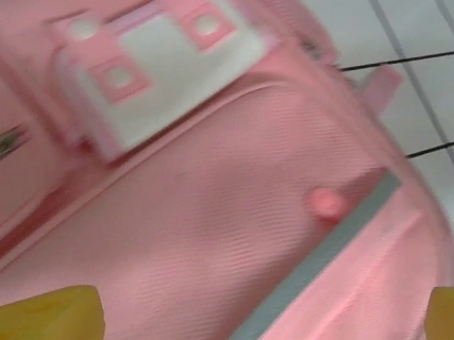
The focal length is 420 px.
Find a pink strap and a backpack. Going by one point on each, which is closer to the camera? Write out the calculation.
Pink strap: at (384, 81), depth ≈ 42.2 cm
Backpack: at (146, 130), depth ≈ 21.0 cm
Depths: 21.0 < 42.2
Closer to the camera: backpack
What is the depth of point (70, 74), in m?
0.210
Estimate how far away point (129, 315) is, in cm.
18.2
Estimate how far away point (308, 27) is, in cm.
32.4
